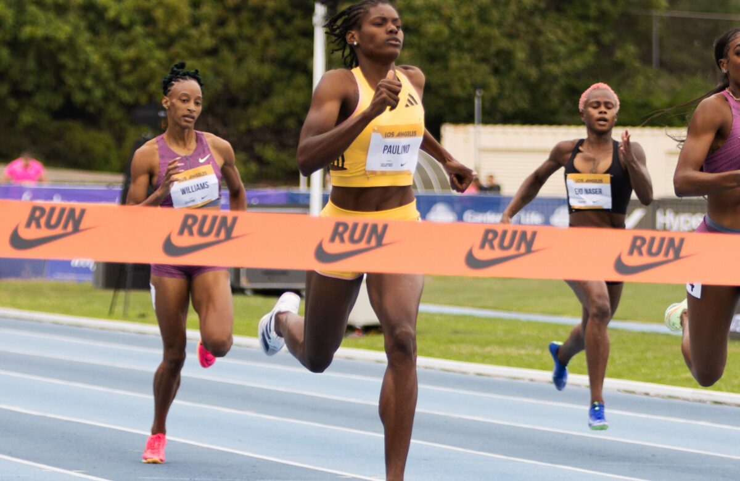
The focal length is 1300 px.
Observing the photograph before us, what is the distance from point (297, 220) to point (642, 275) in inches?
63.7

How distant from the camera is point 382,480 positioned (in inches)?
287

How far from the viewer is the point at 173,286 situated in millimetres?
7418

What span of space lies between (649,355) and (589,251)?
8158mm

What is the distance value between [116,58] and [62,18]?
2458mm

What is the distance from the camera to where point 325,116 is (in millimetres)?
5906

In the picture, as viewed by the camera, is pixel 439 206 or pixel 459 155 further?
pixel 459 155

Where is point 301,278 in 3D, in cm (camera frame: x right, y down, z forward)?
(-109, 60, 2072)

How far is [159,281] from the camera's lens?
7445 millimetres

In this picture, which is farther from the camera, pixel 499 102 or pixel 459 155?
pixel 499 102

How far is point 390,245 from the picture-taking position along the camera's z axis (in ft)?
19.4

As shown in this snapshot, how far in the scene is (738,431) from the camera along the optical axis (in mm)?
9344

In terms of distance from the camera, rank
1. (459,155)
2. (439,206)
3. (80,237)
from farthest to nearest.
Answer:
(459,155) > (439,206) > (80,237)

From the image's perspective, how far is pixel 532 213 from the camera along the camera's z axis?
27891 millimetres

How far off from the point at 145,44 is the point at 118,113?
2949 mm

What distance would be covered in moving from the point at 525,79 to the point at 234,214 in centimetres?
4800

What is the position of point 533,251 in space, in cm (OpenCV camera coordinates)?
(76, 5, 602)

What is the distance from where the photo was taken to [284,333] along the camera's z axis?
284 inches

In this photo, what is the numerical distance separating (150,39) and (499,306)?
106 ft

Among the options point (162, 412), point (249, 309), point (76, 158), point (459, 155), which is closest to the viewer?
point (162, 412)

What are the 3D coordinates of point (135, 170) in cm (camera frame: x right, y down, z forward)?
(-137, -41, 759)

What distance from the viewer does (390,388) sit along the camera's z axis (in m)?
5.83

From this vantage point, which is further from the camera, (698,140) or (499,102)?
(499,102)
